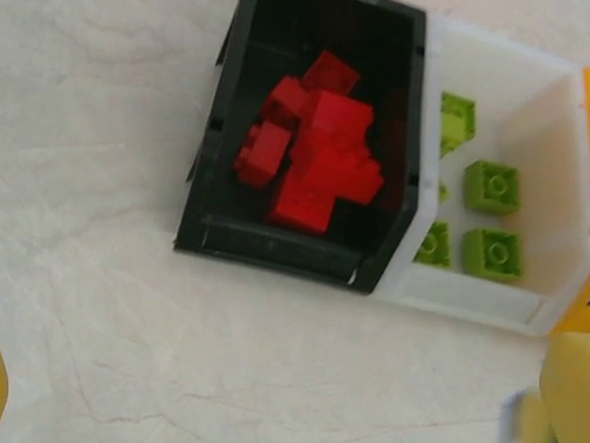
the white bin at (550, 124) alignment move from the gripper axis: Right: 19.7 centimetres and down: 6.8 centimetres.
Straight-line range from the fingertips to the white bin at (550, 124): 34.8 centimetres.
